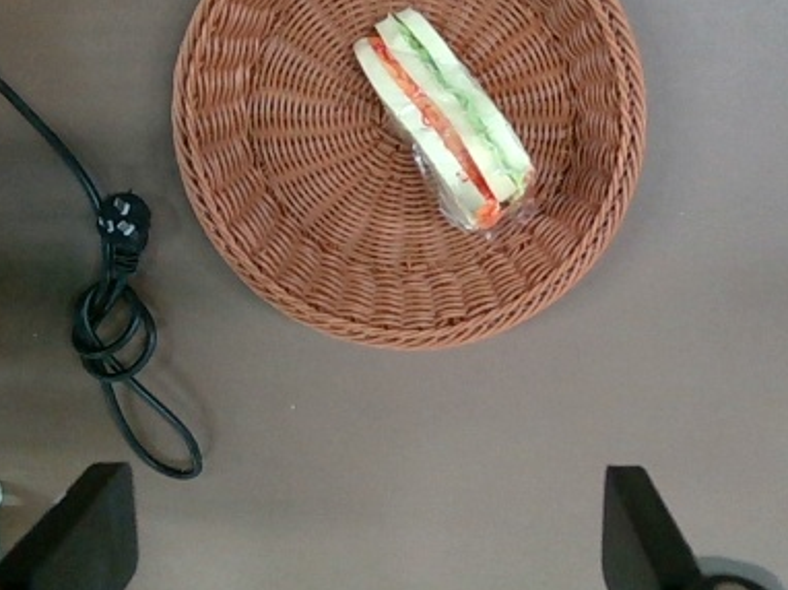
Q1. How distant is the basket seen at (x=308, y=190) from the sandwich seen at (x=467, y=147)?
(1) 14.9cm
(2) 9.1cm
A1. 1

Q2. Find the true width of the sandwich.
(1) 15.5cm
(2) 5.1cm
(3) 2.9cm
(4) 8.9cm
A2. 2

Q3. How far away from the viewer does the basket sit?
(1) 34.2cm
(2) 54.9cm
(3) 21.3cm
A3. 2

